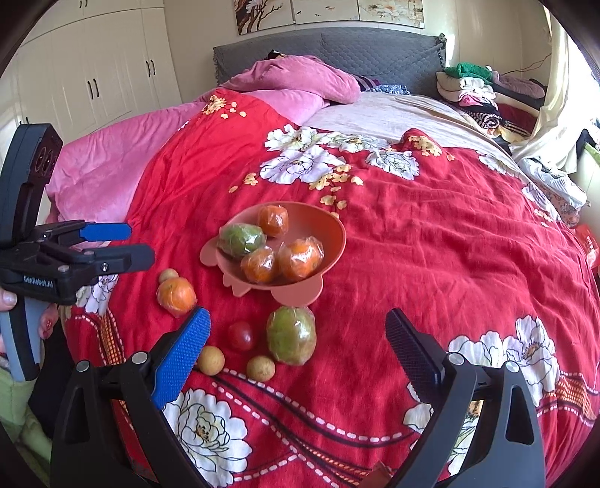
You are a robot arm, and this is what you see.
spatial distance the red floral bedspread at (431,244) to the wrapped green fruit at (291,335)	19.0 cm
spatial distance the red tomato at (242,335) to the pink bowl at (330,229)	14.8 cm
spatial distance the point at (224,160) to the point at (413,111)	89.2 cm
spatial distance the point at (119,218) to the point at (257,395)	41.5 cm
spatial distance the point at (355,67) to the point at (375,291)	199.4 cm
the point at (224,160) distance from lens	44.7 cm
